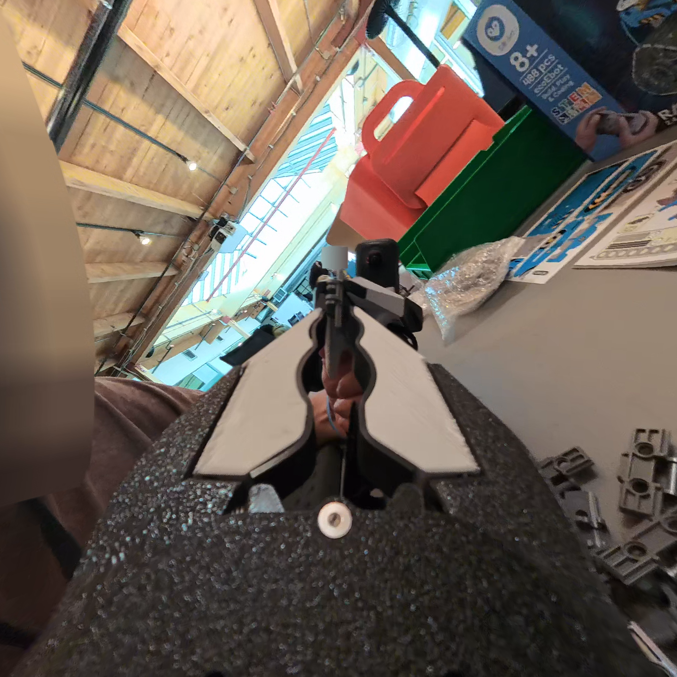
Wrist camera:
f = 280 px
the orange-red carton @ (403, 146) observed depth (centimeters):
57
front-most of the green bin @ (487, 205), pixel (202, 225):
green bin @ (487, 205)
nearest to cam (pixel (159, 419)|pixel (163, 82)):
pixel (159, 419)
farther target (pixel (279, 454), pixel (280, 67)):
pixel (280, 67)
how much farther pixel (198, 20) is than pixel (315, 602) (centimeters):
268
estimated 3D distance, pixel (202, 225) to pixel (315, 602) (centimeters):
571
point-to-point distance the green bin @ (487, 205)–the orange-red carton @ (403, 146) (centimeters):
27
